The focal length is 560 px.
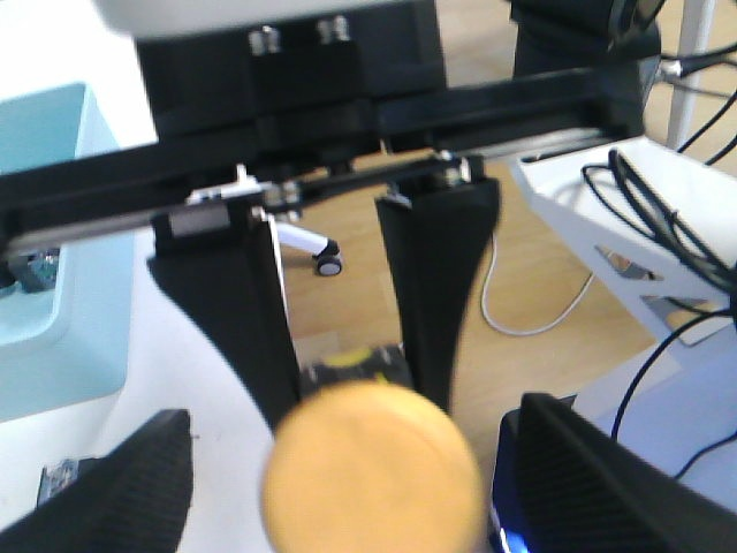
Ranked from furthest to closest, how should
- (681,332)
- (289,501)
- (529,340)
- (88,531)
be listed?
(529,340) > (681,332) > (289,501) > (88,531)

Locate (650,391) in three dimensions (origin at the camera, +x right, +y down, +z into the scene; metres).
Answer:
(0.235, 0.117, 0.476)

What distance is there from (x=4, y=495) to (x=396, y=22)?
0.366 m

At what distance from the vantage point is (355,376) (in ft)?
0.534

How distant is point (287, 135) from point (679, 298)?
1.247 feet

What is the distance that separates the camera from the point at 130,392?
36.4cm

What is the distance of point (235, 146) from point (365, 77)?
0.033 metres

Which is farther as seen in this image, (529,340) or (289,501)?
(529,340)

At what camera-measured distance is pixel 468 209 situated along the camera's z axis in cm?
14.3

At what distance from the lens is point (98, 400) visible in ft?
1.195

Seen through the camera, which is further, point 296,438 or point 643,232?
point 643,232

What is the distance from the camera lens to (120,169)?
127mm

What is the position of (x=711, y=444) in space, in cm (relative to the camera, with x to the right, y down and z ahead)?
(29.8, 16.8, 49.6)

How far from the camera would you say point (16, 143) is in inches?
20.21

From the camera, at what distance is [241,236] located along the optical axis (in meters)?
0.139

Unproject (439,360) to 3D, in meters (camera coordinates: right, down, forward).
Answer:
(0.020, 0.031, 0.161)

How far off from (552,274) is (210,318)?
993mm

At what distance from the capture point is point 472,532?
11.3 cm

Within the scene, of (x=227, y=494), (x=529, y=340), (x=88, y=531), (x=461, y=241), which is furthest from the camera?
(x=529, y=340)

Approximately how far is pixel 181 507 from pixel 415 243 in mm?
77

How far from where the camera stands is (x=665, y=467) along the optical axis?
0.541 m

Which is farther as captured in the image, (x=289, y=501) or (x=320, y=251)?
(x=320, y=251)

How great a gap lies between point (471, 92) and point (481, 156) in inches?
0.63
